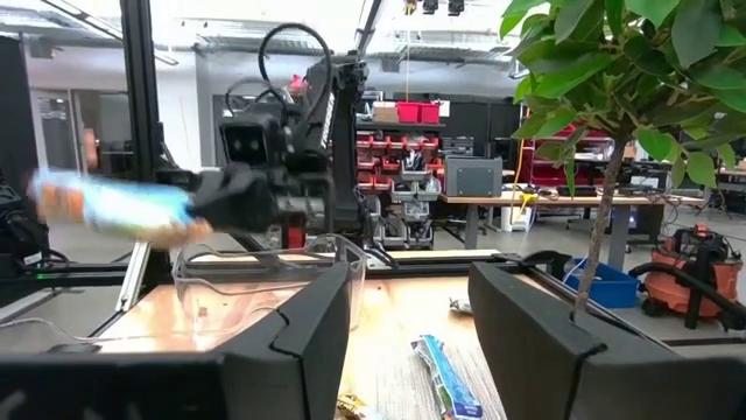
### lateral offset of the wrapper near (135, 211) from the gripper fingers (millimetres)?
left by 182

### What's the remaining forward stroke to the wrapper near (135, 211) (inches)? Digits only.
6.0

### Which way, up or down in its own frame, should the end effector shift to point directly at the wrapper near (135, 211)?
down

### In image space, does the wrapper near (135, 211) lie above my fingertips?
yes

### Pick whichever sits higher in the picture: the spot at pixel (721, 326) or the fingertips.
the fingertips

